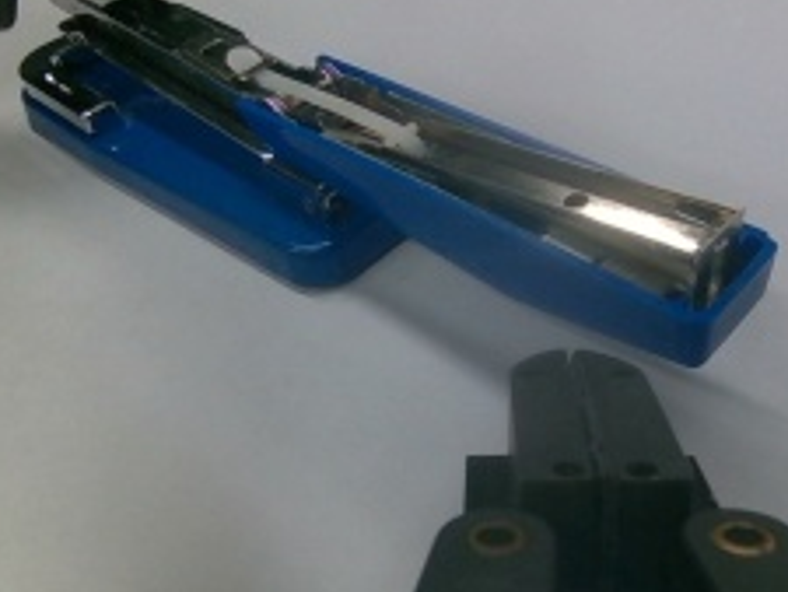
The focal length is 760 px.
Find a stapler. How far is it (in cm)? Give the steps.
Pixel: (309, 162)
Endpoints: (331, 284), (410, 89)
Apparent size = √((410 - 331)² + (284 - 89)²) = 210 px
Real size ≈ 4.5 cm
Depth = focal length × real size / apparent size = 760 × 4.5 / 210 = 16.3 cm
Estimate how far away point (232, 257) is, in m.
0.18
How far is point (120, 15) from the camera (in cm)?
19.4
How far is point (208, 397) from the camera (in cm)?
15.2
